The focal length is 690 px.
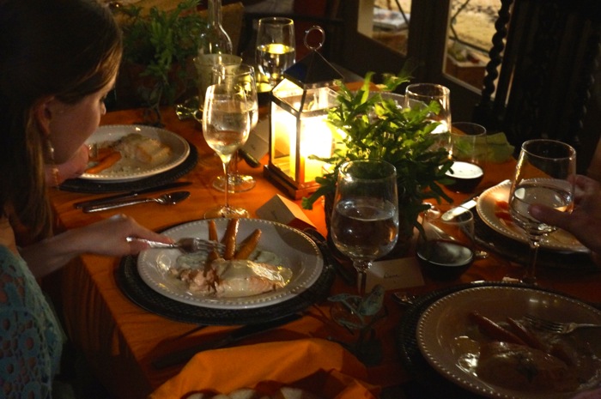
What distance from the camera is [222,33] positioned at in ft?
6.97

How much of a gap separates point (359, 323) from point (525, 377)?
267mm

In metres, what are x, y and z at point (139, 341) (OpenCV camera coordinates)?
(-0.25, 0.22, 1.06)

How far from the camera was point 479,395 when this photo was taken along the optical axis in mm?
919

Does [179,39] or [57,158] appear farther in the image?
[179,39]

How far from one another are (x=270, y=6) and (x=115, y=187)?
292 cm

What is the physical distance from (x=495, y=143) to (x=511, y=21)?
1.10 meters

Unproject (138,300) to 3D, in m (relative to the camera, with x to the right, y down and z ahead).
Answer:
(-0.27, 0.17, 1.14)

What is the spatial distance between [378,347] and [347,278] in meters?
0.21

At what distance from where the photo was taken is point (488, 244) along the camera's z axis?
1.36 metres

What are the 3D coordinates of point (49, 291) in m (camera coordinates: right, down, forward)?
(-0.63, 0.23, 1.73)

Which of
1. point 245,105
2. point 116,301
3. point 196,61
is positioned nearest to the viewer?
point 116,301

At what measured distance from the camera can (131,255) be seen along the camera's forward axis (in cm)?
126

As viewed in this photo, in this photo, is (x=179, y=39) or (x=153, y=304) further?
(x=179, y=39)

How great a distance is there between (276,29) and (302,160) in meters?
0.83

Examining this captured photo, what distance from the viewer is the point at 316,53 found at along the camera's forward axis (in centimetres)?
151

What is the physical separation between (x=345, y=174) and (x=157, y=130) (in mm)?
918

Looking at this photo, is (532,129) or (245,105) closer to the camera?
(245,105)

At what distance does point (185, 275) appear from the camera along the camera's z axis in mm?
1198

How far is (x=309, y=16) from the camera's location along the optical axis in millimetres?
3609

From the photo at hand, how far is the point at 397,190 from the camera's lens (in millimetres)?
1123

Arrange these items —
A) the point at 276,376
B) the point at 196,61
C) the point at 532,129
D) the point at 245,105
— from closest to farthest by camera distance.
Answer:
the point at 276,376 → the point at 245,105 → the point at 196,61 → the point at 532,129

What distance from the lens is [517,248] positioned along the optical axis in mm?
1342
